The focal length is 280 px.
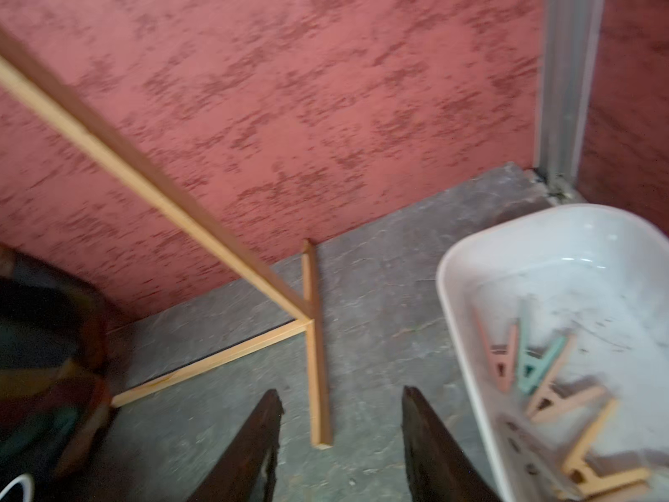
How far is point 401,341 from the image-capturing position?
0.322 m

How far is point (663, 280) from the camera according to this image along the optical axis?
20.9 centimetres

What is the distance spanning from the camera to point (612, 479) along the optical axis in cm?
18.6

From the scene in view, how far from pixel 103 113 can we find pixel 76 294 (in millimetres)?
366

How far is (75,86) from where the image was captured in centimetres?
29.9

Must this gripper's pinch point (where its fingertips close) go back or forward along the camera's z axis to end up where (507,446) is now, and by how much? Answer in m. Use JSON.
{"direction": "forward", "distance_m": 0.109}

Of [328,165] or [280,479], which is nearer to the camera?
[280,479]

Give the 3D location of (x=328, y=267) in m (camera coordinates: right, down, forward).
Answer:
(-0.008, 0.024, 0.440)

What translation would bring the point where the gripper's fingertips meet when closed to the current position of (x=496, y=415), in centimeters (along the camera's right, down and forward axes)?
(12.3, 6.9, 12.0)

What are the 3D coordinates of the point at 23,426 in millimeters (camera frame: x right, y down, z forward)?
(-416, 219, 385)

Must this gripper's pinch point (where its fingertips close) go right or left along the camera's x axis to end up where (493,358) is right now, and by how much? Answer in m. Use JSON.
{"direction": "right", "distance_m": 0.145}

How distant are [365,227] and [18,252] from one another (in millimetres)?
568

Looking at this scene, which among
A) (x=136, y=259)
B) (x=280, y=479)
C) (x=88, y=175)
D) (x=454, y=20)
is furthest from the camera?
(x=136, y=259)

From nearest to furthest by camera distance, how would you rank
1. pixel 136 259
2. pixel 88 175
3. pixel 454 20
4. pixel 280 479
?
1. pixel 454 20
2. pixel 280 479
3. pixel 88 175
4. pixel 136 259

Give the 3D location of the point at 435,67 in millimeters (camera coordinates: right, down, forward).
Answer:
(111, -188, 305)

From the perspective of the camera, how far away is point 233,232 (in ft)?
1.495

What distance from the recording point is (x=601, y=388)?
0.725ft

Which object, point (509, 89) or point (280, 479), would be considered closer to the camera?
point (280, 479)

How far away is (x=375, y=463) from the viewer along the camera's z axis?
268mm

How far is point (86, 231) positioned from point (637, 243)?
2.195 ft

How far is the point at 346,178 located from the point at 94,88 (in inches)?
11.71

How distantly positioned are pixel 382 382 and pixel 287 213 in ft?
0.843

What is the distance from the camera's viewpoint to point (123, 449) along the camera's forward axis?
1.370 ft

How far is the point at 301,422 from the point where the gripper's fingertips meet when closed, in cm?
26.4

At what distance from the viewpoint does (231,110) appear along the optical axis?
0.323 m

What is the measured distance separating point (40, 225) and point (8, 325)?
0.465ft

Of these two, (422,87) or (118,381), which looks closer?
(422,87)
